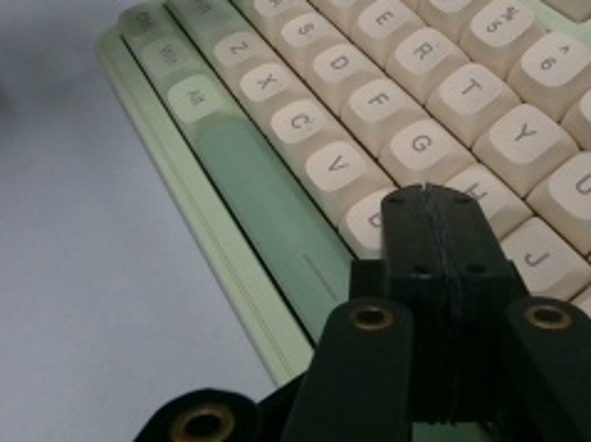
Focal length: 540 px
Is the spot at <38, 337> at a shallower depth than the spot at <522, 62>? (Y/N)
N.
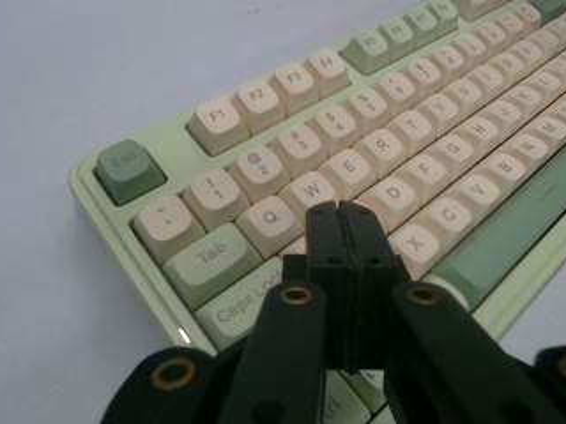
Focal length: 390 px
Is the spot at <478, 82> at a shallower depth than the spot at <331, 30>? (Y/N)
Y.
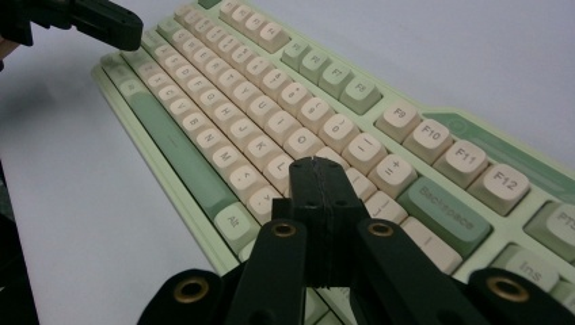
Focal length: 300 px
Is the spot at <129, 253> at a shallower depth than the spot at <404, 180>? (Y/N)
N.
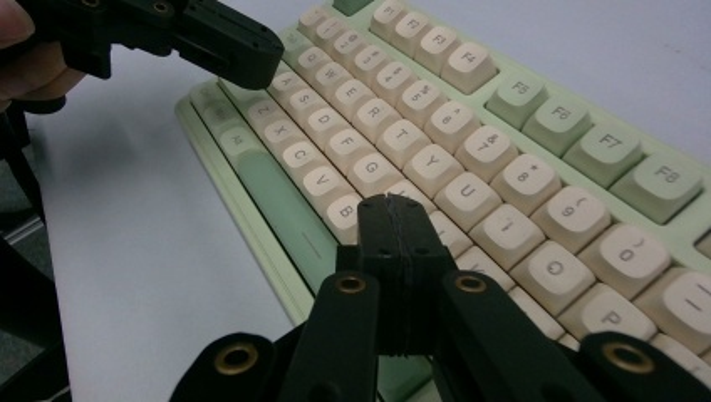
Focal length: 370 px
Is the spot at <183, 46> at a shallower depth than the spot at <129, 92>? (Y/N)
Y.
